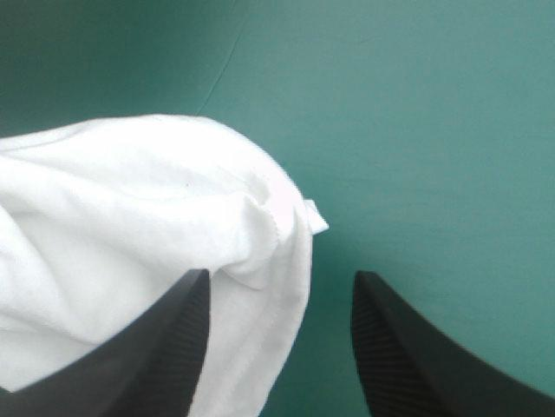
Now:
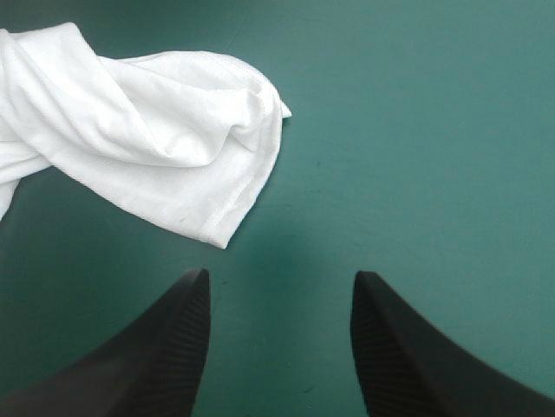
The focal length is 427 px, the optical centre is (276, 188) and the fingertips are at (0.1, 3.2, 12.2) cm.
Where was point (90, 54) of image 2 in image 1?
out of view
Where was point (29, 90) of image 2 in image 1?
out of view
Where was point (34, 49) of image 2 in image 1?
out of view
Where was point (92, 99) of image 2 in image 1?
out of view
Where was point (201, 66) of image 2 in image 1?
[156, 148]
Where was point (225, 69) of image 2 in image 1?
[202, 153]
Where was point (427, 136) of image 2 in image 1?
out of view
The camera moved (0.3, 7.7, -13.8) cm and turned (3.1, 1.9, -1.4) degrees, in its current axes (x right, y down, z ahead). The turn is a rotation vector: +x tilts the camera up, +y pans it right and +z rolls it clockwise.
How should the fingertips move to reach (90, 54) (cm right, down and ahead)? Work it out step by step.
In image 1: out of view, so can't triangulate
Depth ≈ 28.0 cm
Right of the camera ≈ -12.0 cm
Down from the camera ≈ -8.7 cm
Offset = (right, down, depth) − fingertips = (-12.0, -8.7, 28.0) − (0.1, 3.2, 12.2) = (-12.1, -11.9, 15.8) cm
Would closing now pinch that exact spot? no
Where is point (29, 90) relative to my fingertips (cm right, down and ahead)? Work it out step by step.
In image 1: out of view, so can't triangulate
Depth ≈ 29.1 cm
Right of the camera ≈ -16.6 cm
Down from the camera ≈ -6.6 cm
Offset = (right, down, depth) − fingertips = (-16.6, -6.6, 29.1) − (0.1, 3.2, 12.2) = (-16.7, -9.8, 16.9) cm
Would closing now pinch that exact spot? no
